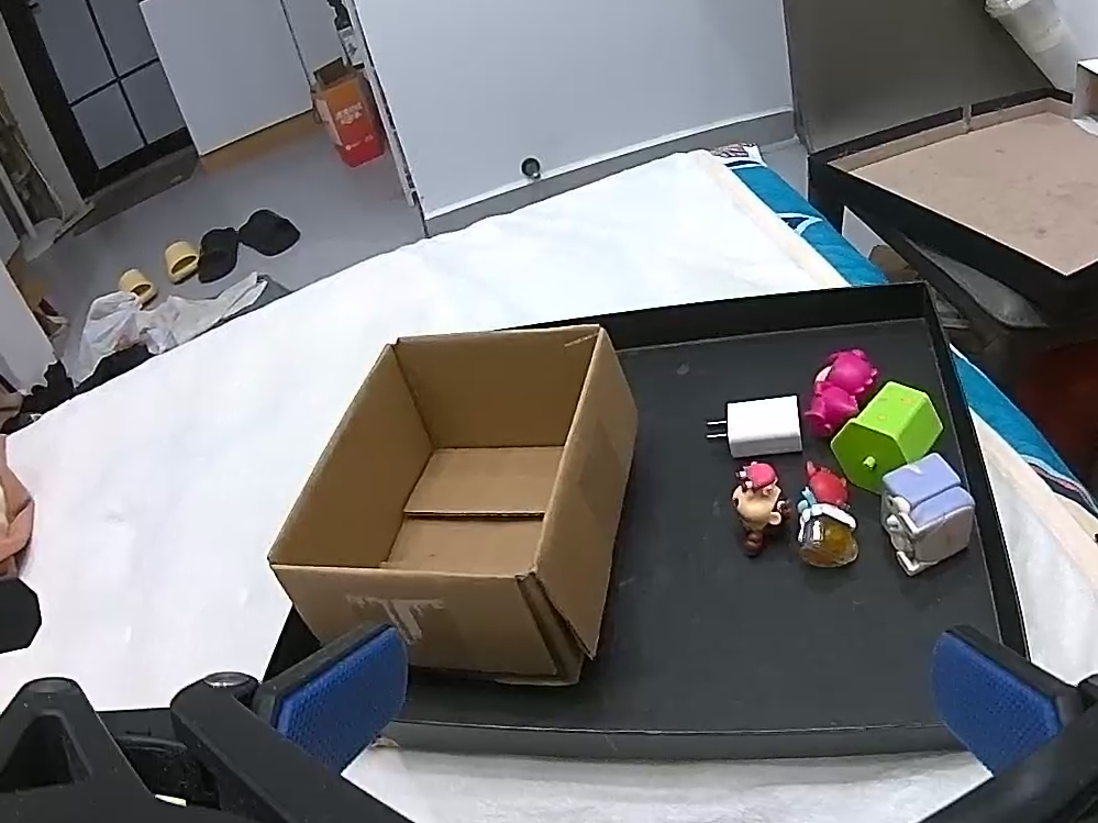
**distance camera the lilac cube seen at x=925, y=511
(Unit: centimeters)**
43.5 centimeters

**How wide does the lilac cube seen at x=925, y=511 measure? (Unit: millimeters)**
53 millimeters

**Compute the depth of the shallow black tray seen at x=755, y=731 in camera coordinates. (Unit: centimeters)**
36.8 centimeters

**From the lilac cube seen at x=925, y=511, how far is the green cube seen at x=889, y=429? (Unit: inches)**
2.4 inches

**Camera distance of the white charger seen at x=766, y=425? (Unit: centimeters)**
53.6 centimeters

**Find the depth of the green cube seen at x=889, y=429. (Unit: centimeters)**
47.5 centimeters

